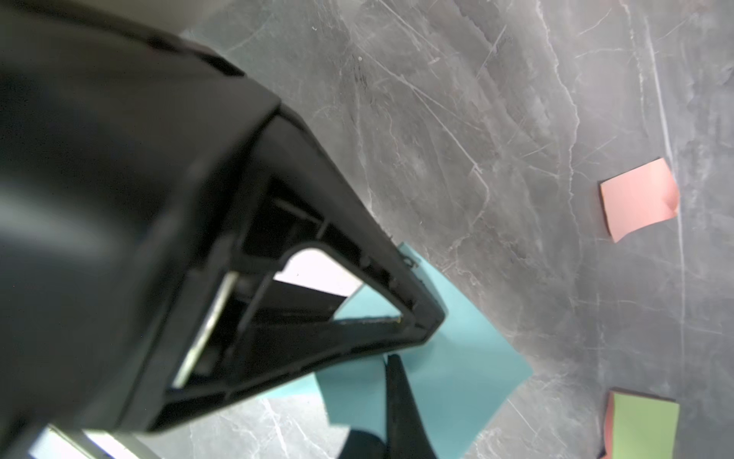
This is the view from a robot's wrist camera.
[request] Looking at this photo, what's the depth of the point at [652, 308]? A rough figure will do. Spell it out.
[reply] ten inches
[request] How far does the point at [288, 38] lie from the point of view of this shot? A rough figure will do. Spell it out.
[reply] eight inches
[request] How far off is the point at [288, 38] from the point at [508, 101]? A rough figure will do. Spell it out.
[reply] seven inches
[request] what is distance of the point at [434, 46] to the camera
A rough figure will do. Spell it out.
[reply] eight inches
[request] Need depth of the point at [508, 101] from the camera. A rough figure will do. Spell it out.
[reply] nine inches
